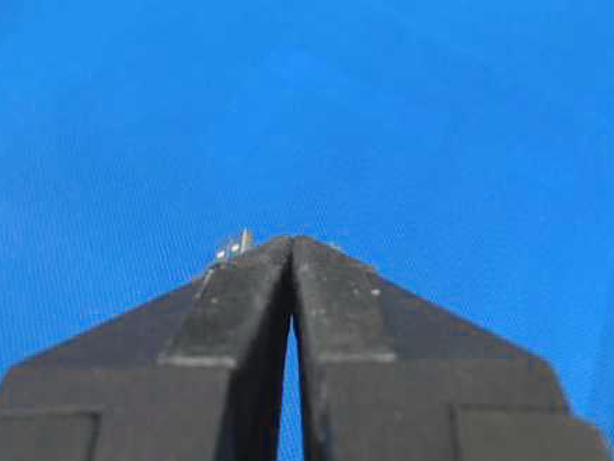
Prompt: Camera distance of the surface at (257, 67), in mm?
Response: 346 mm.

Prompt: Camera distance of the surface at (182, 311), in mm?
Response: 111 mm.

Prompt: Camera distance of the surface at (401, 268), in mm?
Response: 289 mm.

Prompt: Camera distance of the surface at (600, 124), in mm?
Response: 363 mm.

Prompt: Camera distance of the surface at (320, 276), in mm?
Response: 122 mm.

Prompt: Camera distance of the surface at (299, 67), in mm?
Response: 350 mm.

